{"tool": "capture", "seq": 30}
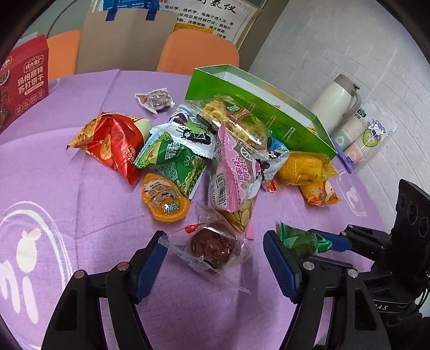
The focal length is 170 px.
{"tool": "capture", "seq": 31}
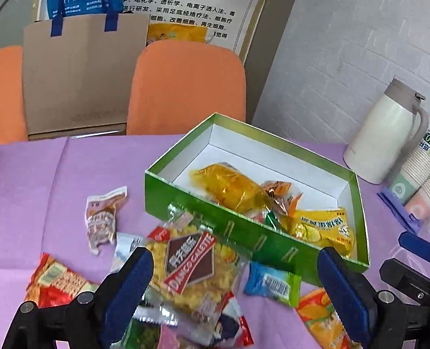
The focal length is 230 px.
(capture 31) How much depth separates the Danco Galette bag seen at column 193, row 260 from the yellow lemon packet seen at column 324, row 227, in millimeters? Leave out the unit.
74
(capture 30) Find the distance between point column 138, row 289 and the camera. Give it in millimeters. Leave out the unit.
61
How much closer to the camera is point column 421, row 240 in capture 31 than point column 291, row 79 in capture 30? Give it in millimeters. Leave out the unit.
491
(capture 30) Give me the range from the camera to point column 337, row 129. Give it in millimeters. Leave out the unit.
461
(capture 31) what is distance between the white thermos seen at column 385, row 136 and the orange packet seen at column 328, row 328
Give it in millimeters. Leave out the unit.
437
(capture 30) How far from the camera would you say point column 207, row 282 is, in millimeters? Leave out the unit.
115
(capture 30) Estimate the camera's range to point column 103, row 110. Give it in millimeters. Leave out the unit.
182
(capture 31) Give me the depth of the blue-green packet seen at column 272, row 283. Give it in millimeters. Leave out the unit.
225
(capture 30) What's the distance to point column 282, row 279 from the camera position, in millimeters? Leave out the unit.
78
